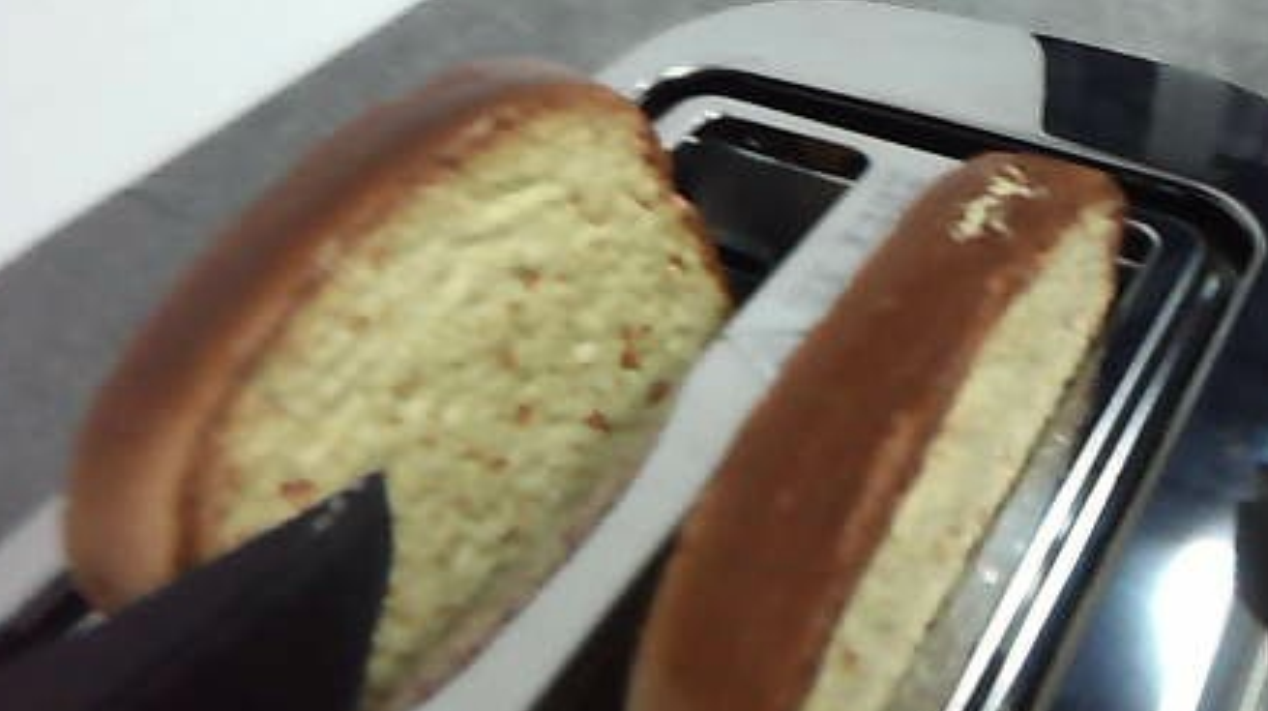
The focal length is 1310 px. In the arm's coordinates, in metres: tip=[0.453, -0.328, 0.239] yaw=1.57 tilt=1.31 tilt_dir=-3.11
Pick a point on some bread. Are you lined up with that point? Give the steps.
Bread: pixel (871, 480)
Where the gripper would land if lowered vertically: (817, 514)
Offset right in the image ≈ 0.005 m
Offset up in the image ≈ 0.002 m
Image right, in the arm's axes = (cos(yaw), sin(yaw)) = (cos(1.57), sin(1.57)) = (0.001, 1.000)
Image up, in the arm's axes = (-sin(yaw), cos(yaw)) = (-1.000, 0.001)
Move = offset right * image right + offset up * image up = 0.005 * (0.001, 1.000) + 0.002 * (-1.000, 0.001) = (-0.002, 0.005) m
Target = tip + move = (0.453, -0.328) + (-0.002, 0.005) = (0.451, -0.323) m
Distance to move = sqrt((-0.002)^2 + 0.005^2) = 0.005 m
Lined up (within 0.02 m)? 0.005 < 0.02, so yes
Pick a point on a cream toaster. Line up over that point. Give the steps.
Cream toaster: pixel (1234, 425)
Where the gripper would land if lowered vertically: (817, 514)
Offset right in the image ≈ 0.054 m
Offset up in the image ≈ 0.043 m
Image right, in the arm's axes = (cos(yaw), sin(yaw)) = (cos(1.57), sin(1.57)) = (0.001, 1.000)
Image up, in the arm's axes = (-sin(yaw), cos(yaw)) = (-1.000, 0.001)
Move = offset right * image right + offset up * image up = 0.054 * (0.001, 1.000) + 0.043 * (-1.000, 0.001) = (-0.043, 0.054) m
Target = tip + move = (0.453, -0.328) + (-0.043, 0.054) = (0.410, -0.274) m
Distance to move = sqrt((-0.043)^2 + 0.054^2) = 0.069 m
Lined up already (within 0.02 m)? 0.069 >= 0.02, so no
